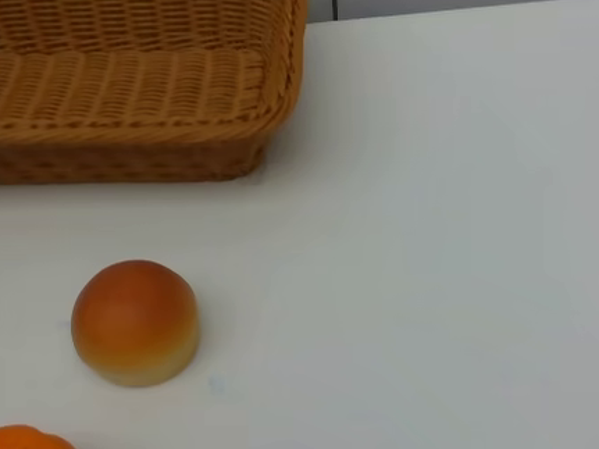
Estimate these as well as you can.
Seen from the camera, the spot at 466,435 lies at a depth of 41.2 centimetres.
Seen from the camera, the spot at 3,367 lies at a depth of 46.1 centimetres.
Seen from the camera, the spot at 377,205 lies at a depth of 52.6 centimetres.
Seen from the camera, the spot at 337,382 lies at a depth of 43.8 centimetres.
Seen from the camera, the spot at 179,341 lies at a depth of 43.2 centimetres.
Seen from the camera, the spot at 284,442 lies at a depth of 41.7 centimetres.
